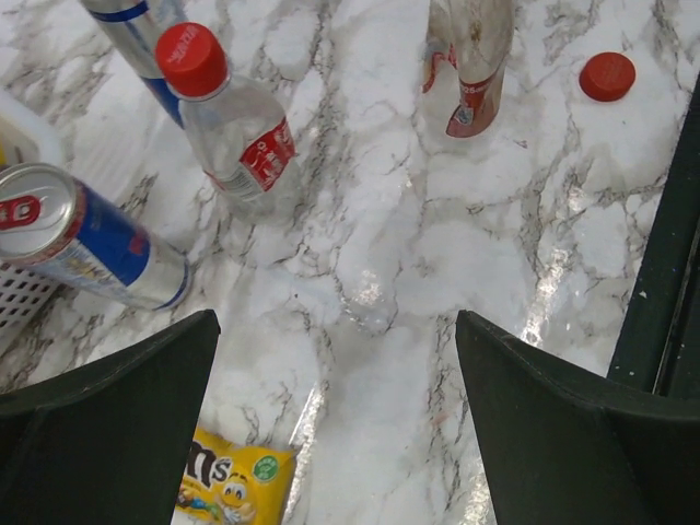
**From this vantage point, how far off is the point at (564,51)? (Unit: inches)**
14.2 in

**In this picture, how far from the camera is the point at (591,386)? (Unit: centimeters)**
8.2 cm

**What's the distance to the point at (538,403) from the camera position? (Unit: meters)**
0.085 m

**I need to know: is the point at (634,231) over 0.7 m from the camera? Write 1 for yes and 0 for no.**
0

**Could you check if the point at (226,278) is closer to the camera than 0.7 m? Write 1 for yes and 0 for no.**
1

